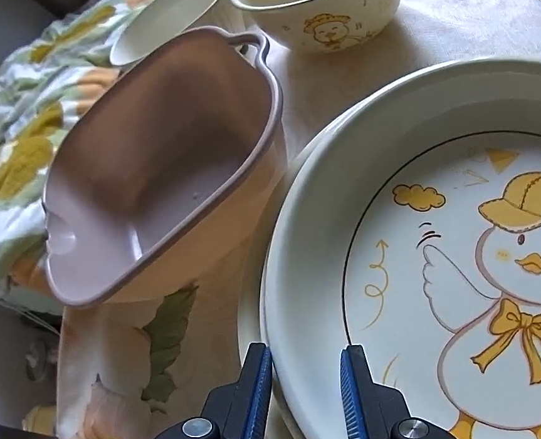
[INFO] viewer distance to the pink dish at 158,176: 24.7 cm
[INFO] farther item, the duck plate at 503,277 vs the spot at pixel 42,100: The spot at pixel 42,100
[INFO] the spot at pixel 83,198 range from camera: 23.8 cm
